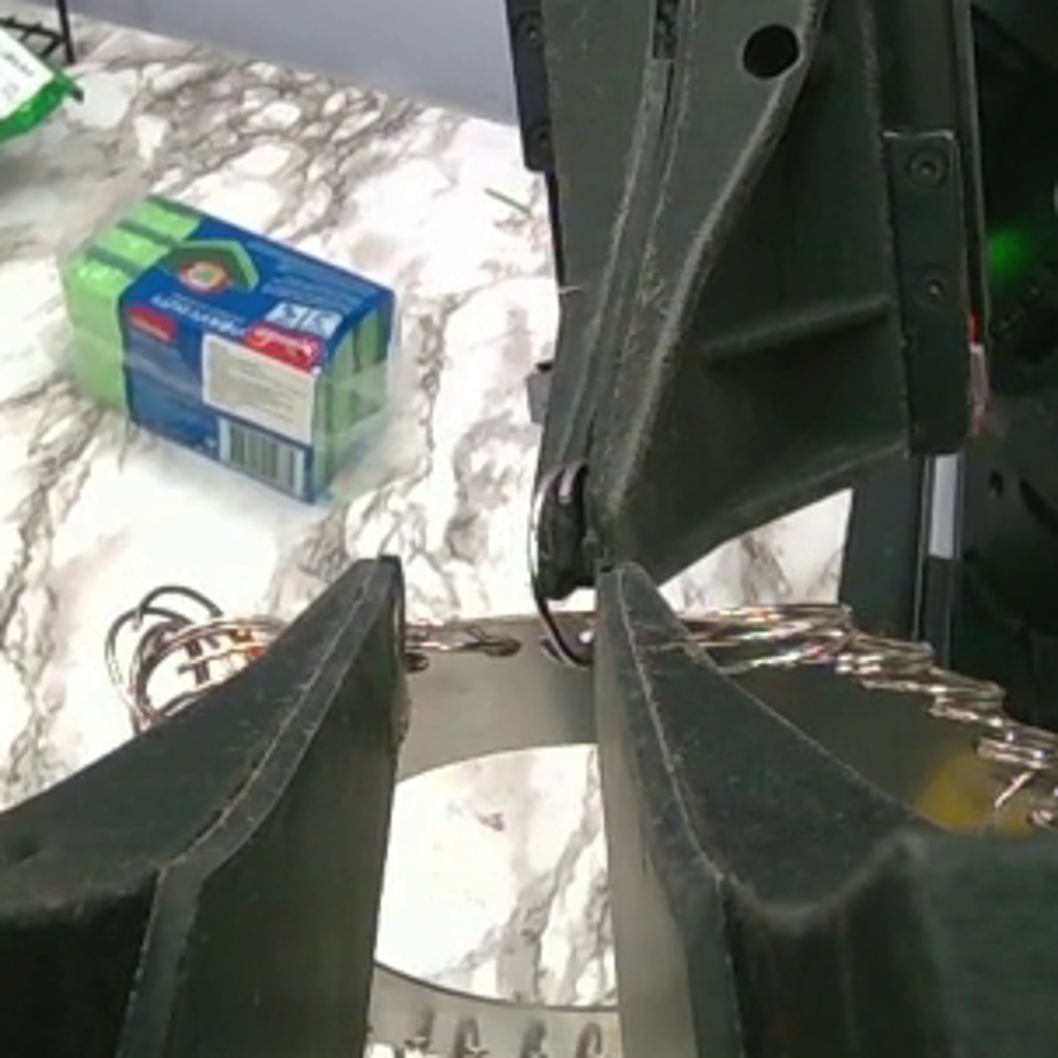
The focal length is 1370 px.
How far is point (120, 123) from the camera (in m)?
0.730
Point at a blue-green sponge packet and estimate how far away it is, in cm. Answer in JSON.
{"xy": [246, 350], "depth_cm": 52.5}
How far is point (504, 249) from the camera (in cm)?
70.0
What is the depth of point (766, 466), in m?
0.195
